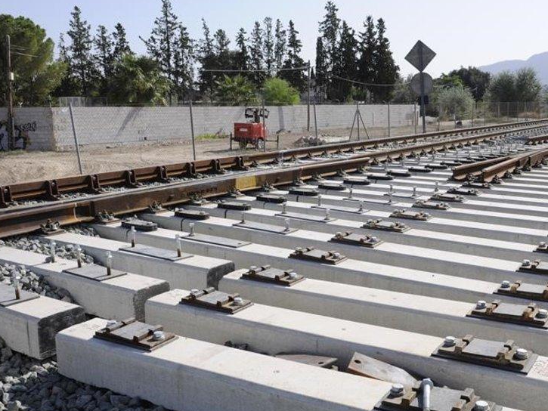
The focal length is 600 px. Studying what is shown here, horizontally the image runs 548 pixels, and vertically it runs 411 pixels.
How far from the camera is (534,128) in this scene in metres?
31.7

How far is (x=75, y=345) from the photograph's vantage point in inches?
137

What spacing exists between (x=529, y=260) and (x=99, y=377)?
3.47 m

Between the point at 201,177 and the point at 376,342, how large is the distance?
8060 millimetres

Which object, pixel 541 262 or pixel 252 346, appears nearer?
pixel 252 346

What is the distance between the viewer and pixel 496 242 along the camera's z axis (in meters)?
5.71

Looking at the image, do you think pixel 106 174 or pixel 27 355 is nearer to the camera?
pixel 27 355

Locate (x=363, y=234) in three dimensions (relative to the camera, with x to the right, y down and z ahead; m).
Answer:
(0.88, 0.28, 5.85)

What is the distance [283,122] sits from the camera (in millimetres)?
43807

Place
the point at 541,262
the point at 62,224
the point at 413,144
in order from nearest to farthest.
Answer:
1. the point at 541,262
2. the point at 62,224
3. the point at 413,144

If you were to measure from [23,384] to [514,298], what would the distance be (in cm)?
308

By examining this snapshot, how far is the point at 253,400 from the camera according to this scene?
9.41 feet

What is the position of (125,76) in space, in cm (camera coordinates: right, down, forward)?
(-1099, -960, 4677)

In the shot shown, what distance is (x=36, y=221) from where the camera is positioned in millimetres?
6503

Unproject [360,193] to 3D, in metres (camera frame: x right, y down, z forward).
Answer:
(1.27, -0.17, 8.85)

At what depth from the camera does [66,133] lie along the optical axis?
32087 millimetres

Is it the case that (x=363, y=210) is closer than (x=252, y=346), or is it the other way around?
(x=252, y=346)

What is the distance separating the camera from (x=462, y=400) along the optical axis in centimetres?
253

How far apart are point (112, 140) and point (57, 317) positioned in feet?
102

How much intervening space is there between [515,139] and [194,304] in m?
20.3

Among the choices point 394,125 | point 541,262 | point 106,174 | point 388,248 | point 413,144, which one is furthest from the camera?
point 394,125

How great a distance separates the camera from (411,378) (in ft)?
10.1

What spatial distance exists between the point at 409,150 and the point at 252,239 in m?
9.58
